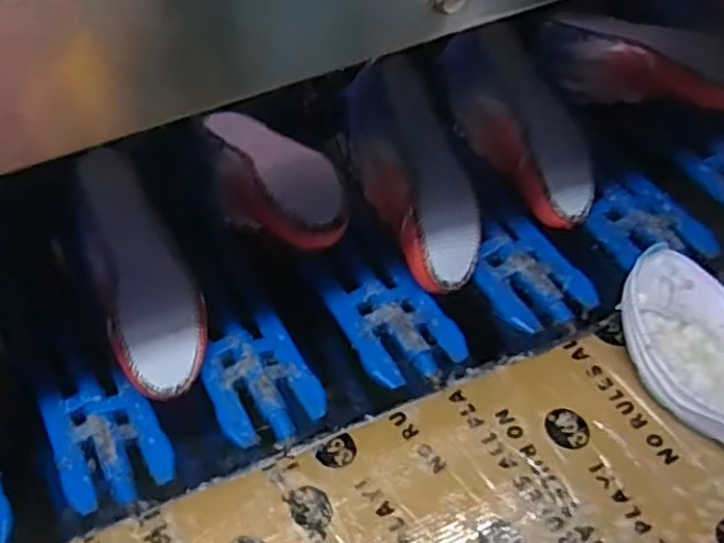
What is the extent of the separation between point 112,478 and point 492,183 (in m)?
0.495

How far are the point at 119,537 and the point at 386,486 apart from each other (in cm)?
20.4

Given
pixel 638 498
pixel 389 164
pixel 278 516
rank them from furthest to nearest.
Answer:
pixel 389 164 → pixel 638 498 → pixel 278 516

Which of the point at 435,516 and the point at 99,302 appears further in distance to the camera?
the point at 99,302

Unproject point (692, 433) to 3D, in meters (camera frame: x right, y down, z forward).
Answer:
(0.252, 0.130, 0.609)

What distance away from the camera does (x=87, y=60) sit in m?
0.603

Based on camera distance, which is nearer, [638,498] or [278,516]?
[278,516]

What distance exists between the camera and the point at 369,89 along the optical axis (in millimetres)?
750

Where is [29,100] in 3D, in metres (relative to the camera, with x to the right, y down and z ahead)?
(-0.279, -0.144, 0.566)

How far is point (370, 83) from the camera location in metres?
0.751

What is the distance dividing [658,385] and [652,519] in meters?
0.106

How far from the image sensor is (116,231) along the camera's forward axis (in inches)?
23.82

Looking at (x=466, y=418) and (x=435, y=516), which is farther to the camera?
(x=466, y=418)

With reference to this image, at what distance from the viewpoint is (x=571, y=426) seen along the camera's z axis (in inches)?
23.40

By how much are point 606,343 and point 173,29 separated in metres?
0.495

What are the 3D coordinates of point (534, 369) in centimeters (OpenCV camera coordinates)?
(13.7, 8.3, 62.0)

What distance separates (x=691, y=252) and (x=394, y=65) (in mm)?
344

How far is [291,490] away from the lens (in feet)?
1.714

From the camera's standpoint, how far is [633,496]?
1.864ft

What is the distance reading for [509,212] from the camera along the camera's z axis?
0.791 metres

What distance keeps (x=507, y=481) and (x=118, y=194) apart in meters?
0.403

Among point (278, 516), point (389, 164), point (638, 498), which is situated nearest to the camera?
point (278, 516)

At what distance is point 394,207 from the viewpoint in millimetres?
709
